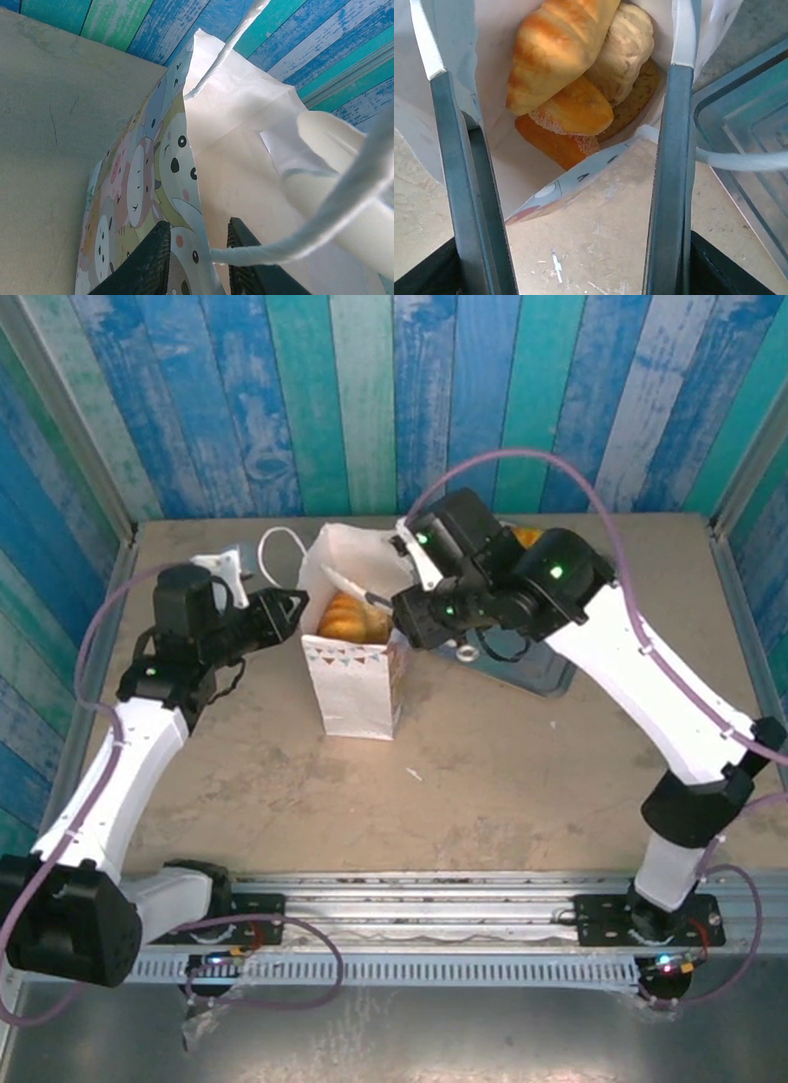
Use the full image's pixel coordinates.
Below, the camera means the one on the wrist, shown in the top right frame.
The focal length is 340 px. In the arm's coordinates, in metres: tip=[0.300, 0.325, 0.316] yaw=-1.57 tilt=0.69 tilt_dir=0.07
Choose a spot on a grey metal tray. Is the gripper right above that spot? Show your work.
Grey metal tray: pixel (778, 178)
Going straight down, the gripper lands at: (595, 214)
Gap right in the image ≈ 0.210 m
Gap up in the image ≈ 0.038 m
Image right, in the arm's axes = (cos(yaw), sin(yaw)) = (cos(-1.57), sin(-1.57)) = (0.001, -1.000)
Image up, in the arm's axes = (-sin(yaw), cos(yaw)) = (1.000, 0.001)
Move = gap right * image right + gap up * image up = 0.210 * (0.001, -1.000) + 0.038 * (1.000, 0.001) = (0.038, -0.210) m
Goal = tip + move = (0.300, 0.325) + (0.038, -0.210) = (0.338, 0.115) m
Distance to move = sqrt(0.038^2 + (-0.210)^2) = 0.213 m
Lined up (within 0.02 m)? 0.213 >= 0.02, so no
